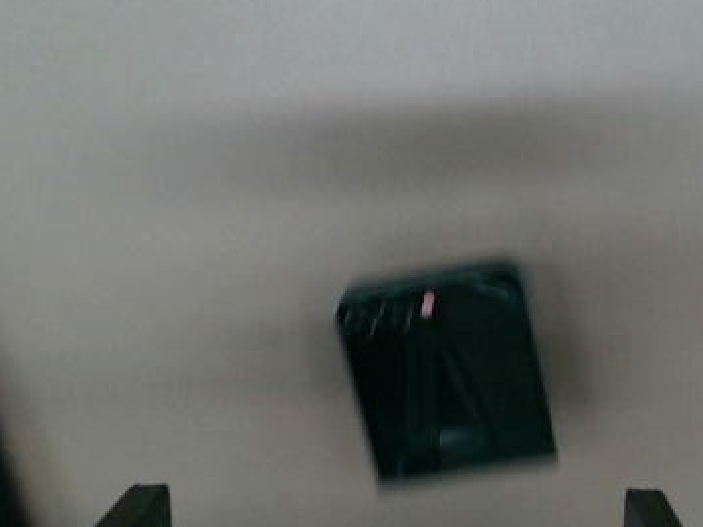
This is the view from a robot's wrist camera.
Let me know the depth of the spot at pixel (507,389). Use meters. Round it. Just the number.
0.29
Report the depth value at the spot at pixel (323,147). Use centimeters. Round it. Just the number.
29
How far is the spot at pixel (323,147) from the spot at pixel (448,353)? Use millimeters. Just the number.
90
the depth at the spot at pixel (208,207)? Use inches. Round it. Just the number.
12
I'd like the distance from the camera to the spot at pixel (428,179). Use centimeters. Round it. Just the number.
29
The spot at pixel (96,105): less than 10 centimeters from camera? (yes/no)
no
